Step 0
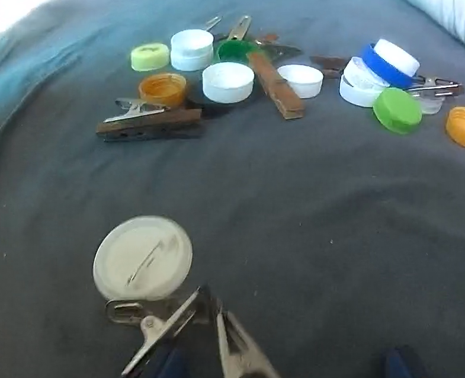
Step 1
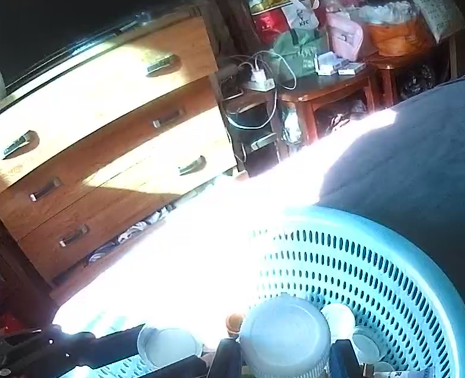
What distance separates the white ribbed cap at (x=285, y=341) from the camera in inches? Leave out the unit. 4.6
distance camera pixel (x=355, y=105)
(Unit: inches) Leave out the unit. 56.1
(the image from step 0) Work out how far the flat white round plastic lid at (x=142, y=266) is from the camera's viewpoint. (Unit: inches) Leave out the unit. 6.0
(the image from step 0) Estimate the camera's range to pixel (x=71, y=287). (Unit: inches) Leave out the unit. 5.9
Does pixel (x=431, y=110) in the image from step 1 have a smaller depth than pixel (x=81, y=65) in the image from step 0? no
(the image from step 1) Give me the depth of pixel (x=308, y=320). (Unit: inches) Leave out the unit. 4.8
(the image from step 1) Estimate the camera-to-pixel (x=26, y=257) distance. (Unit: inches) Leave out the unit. 44.5
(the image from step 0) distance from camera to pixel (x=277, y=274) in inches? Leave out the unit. 5.9
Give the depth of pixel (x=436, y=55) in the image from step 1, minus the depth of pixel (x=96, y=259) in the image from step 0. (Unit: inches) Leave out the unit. 57.9
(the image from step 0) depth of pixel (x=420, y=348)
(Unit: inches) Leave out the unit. 4.7
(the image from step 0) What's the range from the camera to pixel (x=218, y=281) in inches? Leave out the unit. 5.9
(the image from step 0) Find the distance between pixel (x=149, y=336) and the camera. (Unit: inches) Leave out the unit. 5.1
